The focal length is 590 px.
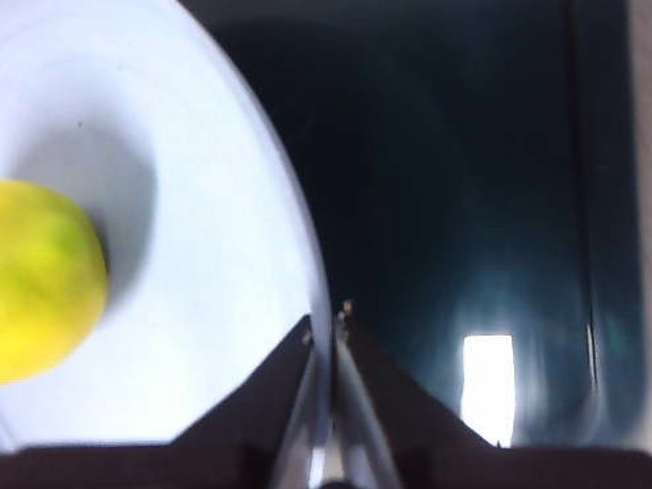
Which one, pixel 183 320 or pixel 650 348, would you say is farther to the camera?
pixel 183 320

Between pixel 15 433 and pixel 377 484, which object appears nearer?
pixel 377 484

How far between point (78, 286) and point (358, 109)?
0.310 feet

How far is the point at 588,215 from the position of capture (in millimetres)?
147

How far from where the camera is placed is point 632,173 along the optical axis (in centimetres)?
14.2

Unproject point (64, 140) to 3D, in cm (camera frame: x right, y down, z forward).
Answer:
(-8.1, -3.2, 18.4)

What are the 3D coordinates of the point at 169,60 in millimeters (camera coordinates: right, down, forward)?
(-40, -48, 151)

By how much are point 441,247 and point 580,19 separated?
2.66 inches

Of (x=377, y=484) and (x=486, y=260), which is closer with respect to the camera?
(x=377, y=484)

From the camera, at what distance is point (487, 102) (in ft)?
0.509

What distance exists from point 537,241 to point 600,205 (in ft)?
0.058

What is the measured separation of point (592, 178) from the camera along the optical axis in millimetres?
146

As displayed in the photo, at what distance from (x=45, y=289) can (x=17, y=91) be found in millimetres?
67

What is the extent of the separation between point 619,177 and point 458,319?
0.184 feet

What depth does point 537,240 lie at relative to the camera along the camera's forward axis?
155 mm

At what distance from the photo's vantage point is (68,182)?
18.8 centimetres

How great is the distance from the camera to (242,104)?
131mm

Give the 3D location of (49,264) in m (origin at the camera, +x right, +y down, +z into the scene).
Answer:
(-0.074, 0.005, 0.160)

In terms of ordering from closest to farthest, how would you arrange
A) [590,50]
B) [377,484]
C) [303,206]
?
[377,484] < [303,206] < [590,50]

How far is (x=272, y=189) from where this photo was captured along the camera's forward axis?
139 mm

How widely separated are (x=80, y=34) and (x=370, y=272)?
0.346 feet

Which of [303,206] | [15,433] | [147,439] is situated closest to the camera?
[303,206]

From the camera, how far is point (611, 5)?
0.452ft
